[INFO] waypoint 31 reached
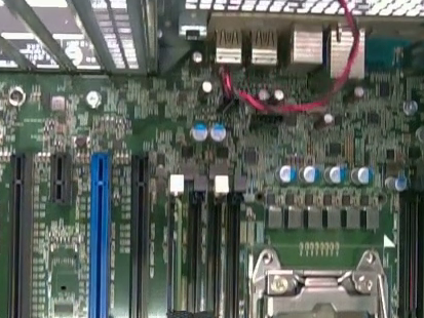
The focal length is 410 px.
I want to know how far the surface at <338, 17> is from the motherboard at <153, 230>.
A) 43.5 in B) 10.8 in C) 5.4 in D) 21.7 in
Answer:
C) 5.4 in
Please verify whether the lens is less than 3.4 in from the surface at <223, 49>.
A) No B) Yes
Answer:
A) No
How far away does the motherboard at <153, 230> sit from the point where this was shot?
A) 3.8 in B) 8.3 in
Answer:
B) 8.3 in
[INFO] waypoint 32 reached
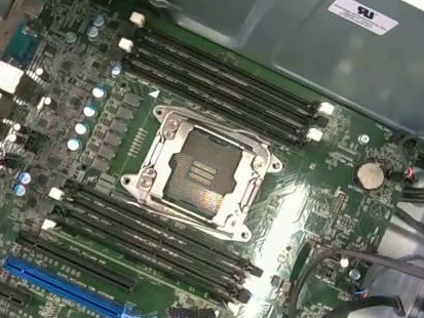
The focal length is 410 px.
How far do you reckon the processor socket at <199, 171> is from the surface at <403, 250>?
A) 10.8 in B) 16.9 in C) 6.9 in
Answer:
C) 6.9 in
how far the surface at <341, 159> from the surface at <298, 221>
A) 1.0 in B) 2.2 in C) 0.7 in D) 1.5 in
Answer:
B) 2.2 in
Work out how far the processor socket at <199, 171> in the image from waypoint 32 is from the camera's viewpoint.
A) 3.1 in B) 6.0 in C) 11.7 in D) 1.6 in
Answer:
C) 11.7 in
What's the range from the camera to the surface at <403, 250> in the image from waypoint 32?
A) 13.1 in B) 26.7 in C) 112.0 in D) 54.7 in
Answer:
A) 13.1 in
